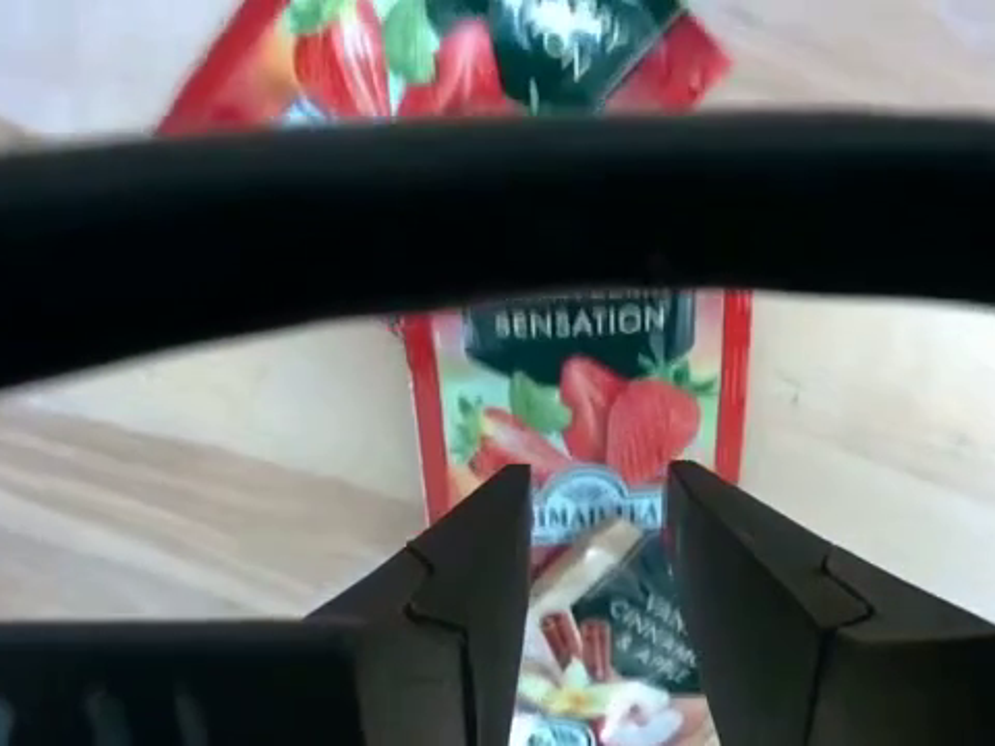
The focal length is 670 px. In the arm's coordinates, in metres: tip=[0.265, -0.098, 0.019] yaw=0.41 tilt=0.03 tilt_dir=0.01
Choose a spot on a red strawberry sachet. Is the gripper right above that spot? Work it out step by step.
Red strawberry sachet: at (316, 61)
Where the gripper would land: (589, 424)
Gap right in the picture: about -0.047 m
Gap up in the picture: about 0.067 m
Picture right, in the arm's axes = (cos(yaw), sin(yaw)) = (cos(0.41), sin(0.41)) = (0.917, 0.399)
Picture up, in the arm's axes = (-sin(yaw), cos(yaw)) = (-0.399, 0.917)
Move = gap right * picture right + gap up * picture up = -0.047 * (0.917, 0.399) + 0.067 * (-0.399, 0.917) = (-0.070, 0.043) m
New position = tip + move = (0.265, -0.098) + (-0.070, 0.043) = (0.195, -0.055) m
Distance to move = sqrt((-0.070)^2 + 0.043^2) = 0.082 m
Lined up (within 0.02 m)? 0.082 >= 0.02, so no
